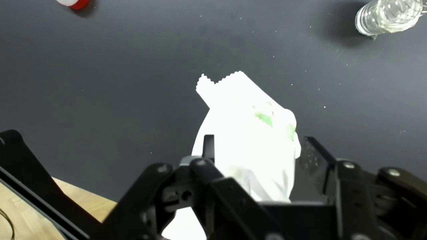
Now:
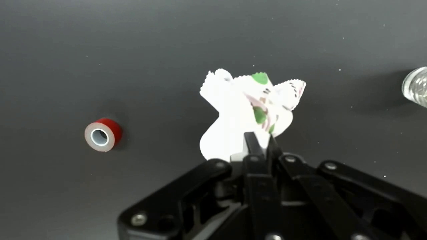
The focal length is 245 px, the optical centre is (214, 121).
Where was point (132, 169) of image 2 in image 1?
[85, 41]
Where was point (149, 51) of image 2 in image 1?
out of view
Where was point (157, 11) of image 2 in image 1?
out of view
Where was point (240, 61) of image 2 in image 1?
out of view
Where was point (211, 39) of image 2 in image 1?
out of view
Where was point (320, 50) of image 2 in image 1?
out of view
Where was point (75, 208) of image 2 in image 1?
[9, 74]
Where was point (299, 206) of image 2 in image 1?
on the gripper
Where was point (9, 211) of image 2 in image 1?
out of view
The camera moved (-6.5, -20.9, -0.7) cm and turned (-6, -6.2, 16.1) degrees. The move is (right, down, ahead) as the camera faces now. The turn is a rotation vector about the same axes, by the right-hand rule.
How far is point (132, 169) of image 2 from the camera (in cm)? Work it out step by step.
In image 1: (85, 41)
Lens distortion: small
Corrected for the turn = (85, 41) rotated by (6, 6.2, -16.1) degrees = (94, 52)
Parallax in y = 52 - 169 = -117 px
Pixels from centre = 52 - 121 = -69 px
Depth = (focal length * move down - pixels from centre * move ahead) / parallax = (245 * (-20.9) - (-69) * (-0.7)) / (-117) = (-5120.5 - 48.3) / (-117) = -5168.8 / (-117) = 44.2 cm
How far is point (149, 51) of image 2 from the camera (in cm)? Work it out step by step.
In image 1: out of view, so can't triangulate
Estimated depth ~ 36.7 cm
